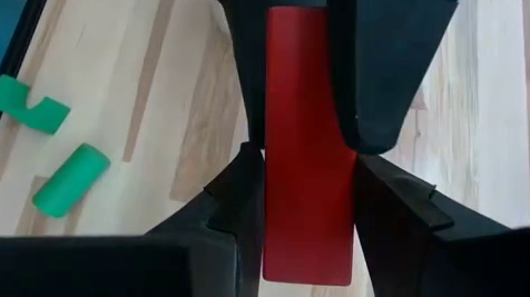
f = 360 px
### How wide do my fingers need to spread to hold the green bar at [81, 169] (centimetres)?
2.9 centimetres.

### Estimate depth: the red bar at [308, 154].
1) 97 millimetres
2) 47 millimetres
1

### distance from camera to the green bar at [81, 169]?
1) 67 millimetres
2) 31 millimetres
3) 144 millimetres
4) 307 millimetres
4

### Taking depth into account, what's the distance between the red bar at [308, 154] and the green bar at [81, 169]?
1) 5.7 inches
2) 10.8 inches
2

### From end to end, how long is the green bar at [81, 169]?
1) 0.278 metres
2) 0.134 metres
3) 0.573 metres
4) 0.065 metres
4

